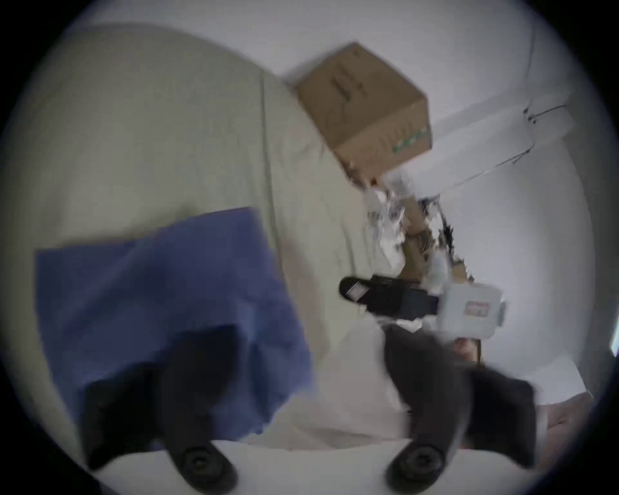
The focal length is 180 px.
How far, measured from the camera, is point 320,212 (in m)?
0.396

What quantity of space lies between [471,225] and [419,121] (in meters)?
2.610

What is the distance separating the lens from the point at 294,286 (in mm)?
250

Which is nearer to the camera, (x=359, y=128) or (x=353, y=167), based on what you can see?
(x=359, y=128)

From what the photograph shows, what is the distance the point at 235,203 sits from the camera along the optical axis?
221 mm

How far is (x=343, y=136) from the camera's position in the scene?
676 mm

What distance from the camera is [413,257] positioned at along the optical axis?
1228mm

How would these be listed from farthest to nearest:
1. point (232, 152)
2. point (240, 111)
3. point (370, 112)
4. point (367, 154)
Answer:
point (367, 154) > point (370, 112) > point (240, 111) > point (232, 152)

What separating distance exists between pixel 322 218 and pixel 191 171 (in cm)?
27.2

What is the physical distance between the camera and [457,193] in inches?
85.08

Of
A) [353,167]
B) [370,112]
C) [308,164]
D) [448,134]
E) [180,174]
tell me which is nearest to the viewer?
[180,174]

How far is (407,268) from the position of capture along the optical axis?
1.251 meters

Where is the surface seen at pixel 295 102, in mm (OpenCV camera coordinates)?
(-65, -680, 677)

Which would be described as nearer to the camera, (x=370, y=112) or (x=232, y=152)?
(x=232, y=152)

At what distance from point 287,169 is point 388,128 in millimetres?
589

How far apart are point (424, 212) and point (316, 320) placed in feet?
7.774

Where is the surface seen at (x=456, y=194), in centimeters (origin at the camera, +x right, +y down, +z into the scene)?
(227.4, -84.0, 218.6)

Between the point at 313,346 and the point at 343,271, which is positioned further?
the point at 343,271

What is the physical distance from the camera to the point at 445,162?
1.816 metres

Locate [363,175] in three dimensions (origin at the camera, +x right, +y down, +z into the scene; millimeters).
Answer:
(323, -439, 1018)

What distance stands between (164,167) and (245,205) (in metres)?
0.119

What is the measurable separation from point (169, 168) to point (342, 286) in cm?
25.8

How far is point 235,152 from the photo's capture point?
0.256 metres
